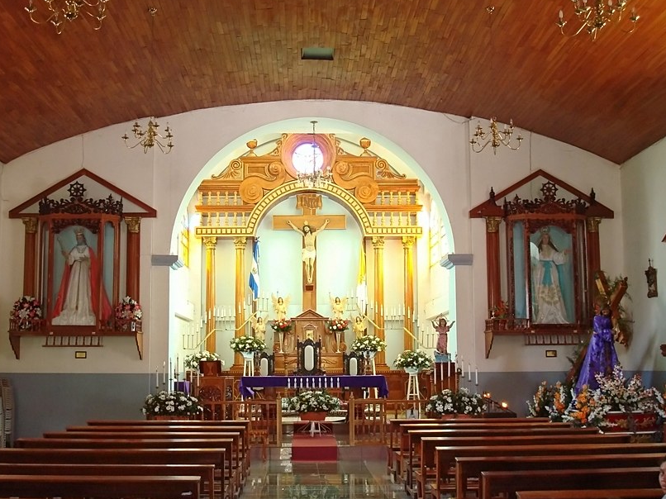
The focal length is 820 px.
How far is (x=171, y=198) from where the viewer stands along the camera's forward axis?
13.8 m

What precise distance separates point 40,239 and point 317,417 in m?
5.40

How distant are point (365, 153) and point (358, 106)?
6972mm

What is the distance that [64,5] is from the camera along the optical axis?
9.22 metres

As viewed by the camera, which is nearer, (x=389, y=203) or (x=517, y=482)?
(x=517, y=482)

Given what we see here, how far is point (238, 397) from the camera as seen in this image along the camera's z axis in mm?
15161

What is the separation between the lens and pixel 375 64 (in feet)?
40.1

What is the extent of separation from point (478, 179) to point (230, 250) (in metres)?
8.98

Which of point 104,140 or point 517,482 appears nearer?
point 517,482

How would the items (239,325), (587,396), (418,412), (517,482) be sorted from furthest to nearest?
1. (239,325)
2. (418,412)
3. (587,396)
4. (517,482)

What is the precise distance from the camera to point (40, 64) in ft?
34.5

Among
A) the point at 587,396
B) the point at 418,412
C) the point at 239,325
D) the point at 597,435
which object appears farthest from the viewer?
the point at 239,325

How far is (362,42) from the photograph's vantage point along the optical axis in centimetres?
1138

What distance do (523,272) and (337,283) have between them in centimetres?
867

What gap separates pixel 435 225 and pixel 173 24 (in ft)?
34.4

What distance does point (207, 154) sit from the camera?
14011 millimetres

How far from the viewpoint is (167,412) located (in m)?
12.0

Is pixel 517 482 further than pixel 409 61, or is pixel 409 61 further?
pixel 409 61

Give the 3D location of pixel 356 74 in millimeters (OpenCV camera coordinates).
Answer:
(365, -2714, 12774)

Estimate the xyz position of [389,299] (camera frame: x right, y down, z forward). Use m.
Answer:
(1.44, 1.28, 20.89)

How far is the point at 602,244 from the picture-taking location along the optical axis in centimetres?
1374

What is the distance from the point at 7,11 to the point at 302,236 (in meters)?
13.3

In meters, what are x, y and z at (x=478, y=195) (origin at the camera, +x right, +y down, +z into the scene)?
(2.47, -0.92, 13.97)
